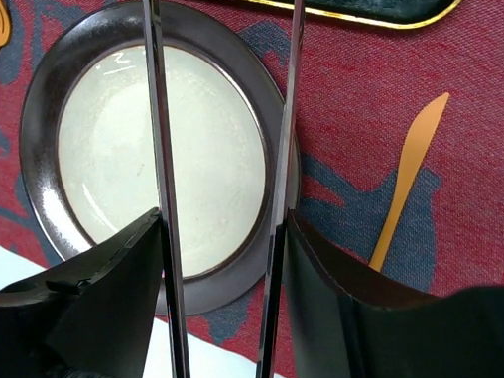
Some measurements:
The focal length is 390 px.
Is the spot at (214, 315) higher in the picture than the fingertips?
No.
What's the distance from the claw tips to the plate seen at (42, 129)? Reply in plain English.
Right now, the plate seen at (42, 129) is 21.8 centimetres from the gripper tips.
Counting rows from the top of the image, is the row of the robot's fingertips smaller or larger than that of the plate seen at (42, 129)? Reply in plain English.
The row number is larger for the robot's fingertips.
